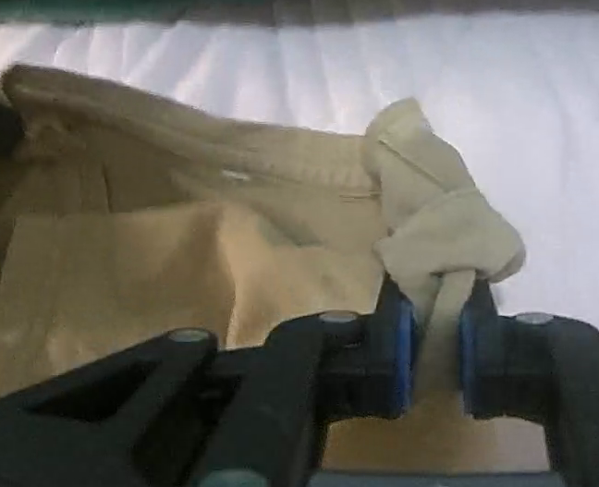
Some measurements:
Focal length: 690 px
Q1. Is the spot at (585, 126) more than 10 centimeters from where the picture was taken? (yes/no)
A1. yes

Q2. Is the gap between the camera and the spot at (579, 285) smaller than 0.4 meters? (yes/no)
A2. yes

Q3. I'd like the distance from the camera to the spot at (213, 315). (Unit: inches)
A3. Looks like 7.5 inches.

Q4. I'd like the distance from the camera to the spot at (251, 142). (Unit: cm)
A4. About 18.8 centimeters.

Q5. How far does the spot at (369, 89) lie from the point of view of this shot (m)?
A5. About 0.289 meters from the camera.

